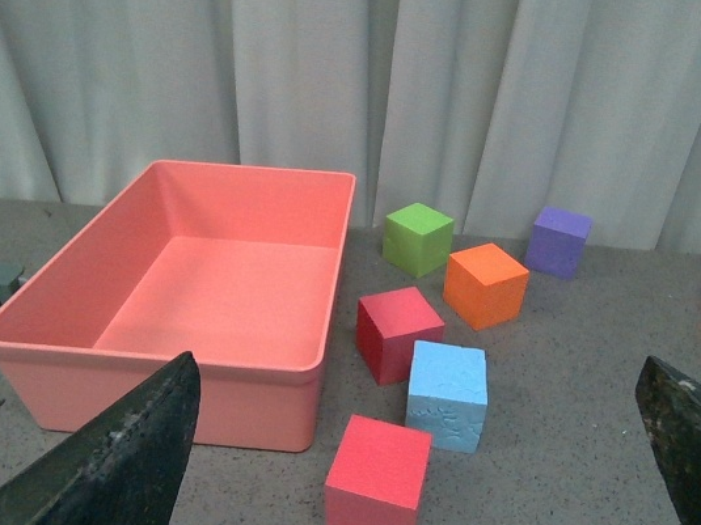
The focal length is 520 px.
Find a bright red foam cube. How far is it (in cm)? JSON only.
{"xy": [376, 473], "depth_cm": 33.4}
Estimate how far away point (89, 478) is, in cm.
6.6
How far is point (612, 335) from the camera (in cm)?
56.2
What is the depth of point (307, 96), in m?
0.632
